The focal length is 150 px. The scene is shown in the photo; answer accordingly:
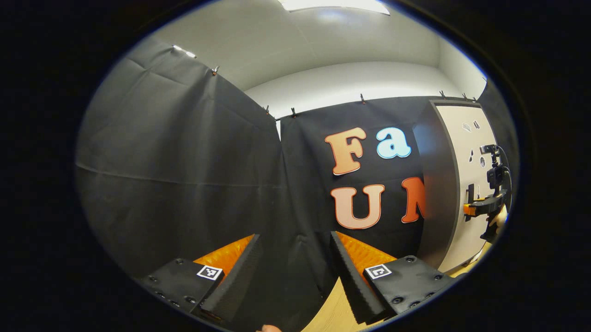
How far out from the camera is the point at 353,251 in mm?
101

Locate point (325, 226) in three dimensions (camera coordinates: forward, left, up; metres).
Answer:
(0.905, -0.207, -0.448)

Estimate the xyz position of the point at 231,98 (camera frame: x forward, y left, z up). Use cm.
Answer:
(62.4, 31.8, 39.4)

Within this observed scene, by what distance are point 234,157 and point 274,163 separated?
1.183ft

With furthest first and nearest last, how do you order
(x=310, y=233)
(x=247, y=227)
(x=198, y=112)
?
1. (x=310, y=233)
2. (x=247, y=227)
3. (x=198, y=112)

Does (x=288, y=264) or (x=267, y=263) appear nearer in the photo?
(x=267, y=263)

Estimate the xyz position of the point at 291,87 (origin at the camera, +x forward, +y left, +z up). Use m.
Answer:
(1.698, 0.044, 1.201)

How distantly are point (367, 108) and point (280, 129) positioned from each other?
712 mm

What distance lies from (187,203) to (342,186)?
2.754 feet

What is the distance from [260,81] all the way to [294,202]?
2153 millimetres

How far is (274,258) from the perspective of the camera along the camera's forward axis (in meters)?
0.626

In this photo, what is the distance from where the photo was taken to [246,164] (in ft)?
2.178

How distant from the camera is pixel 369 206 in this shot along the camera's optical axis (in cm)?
79.7

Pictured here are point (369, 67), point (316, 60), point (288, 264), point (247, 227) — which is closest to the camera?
point (247, 227)

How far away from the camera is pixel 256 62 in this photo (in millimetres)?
1480

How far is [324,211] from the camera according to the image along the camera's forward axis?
92.4 cm

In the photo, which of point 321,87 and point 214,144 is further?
point 321,87

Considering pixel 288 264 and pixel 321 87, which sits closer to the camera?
pixel 288 264

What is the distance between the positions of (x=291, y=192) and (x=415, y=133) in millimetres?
866

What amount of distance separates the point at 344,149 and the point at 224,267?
0.968 metres

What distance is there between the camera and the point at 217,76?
0.519m

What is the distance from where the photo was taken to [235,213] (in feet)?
1.690

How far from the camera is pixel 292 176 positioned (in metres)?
1.007
